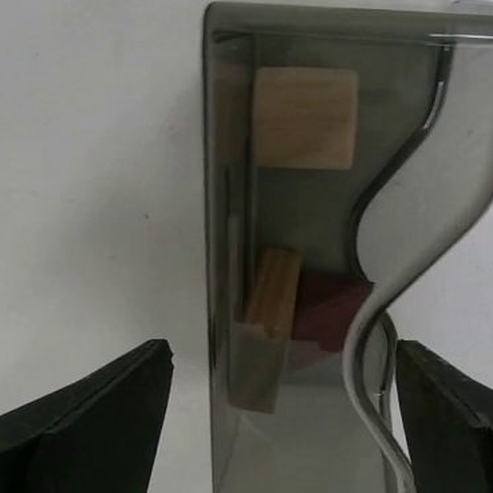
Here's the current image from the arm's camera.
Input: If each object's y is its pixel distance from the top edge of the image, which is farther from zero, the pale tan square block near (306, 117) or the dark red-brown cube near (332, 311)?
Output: The dark red-brown cube.
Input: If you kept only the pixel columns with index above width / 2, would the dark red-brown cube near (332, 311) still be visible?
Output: Yes.
